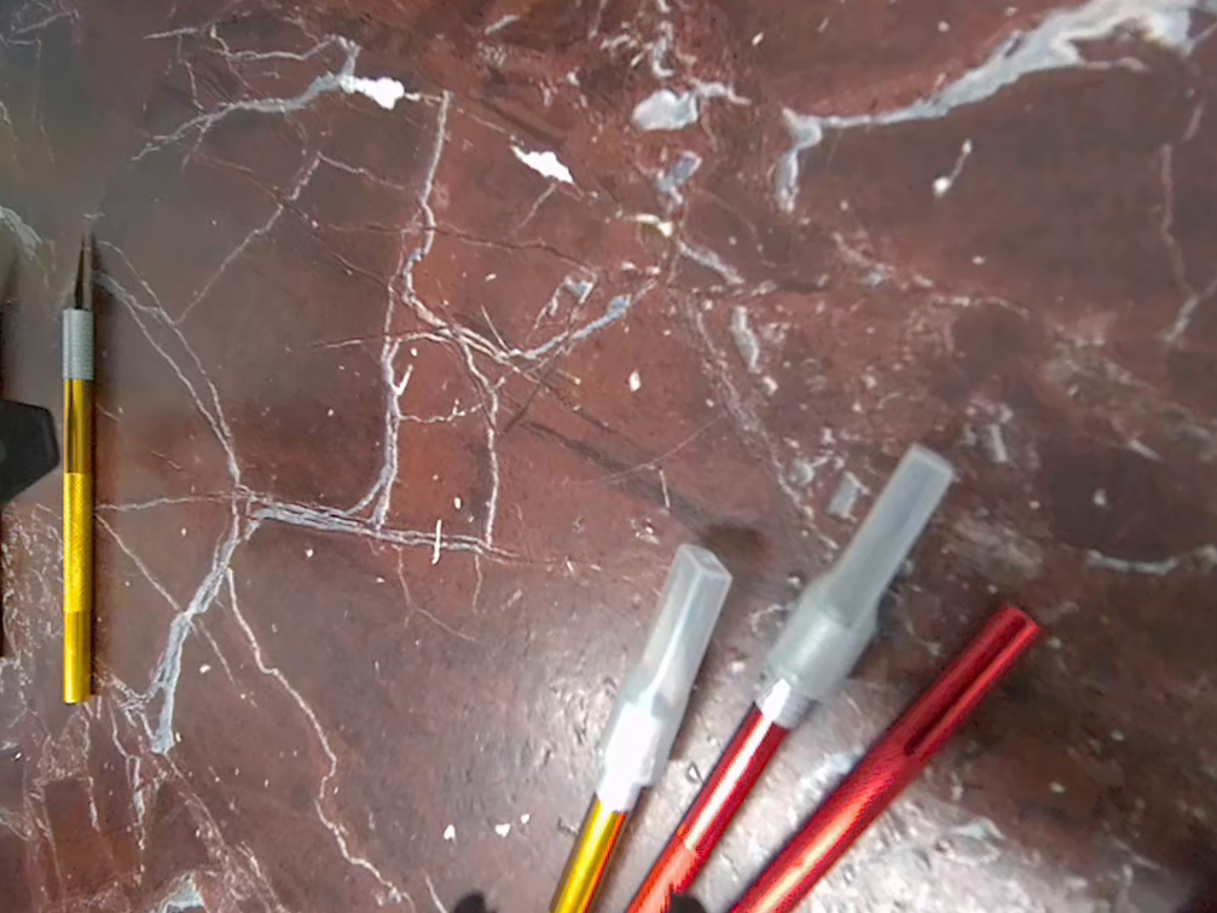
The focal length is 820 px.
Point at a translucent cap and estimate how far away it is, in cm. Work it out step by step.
Pixel: (650, 704)
Edge pixels: (613, 809), (705, 551)
Apparent size = √((705 - 613)² + (809 - 551)²) = 274 px
Physical size ≈ 4.9 cm
Depth = focal length × physical size / apparent size = 820 × 4.9 / 274 = 14.7 cm
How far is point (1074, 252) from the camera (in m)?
0.12
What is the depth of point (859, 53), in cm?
13.6
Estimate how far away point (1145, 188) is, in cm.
11.6
